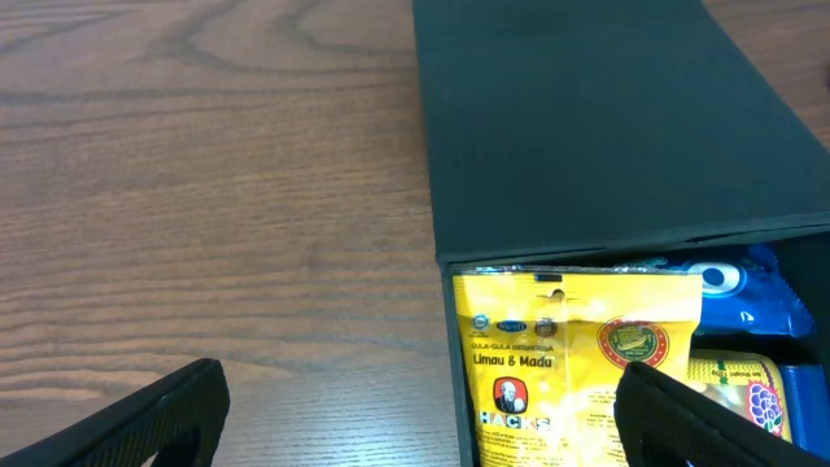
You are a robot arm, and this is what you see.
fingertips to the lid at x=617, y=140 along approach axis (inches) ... 6.3
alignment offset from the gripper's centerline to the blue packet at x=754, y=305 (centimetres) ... 18.4 to the right and 6.3 down
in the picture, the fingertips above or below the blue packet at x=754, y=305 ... below
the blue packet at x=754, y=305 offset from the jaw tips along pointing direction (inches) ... 4.6
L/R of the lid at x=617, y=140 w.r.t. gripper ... right
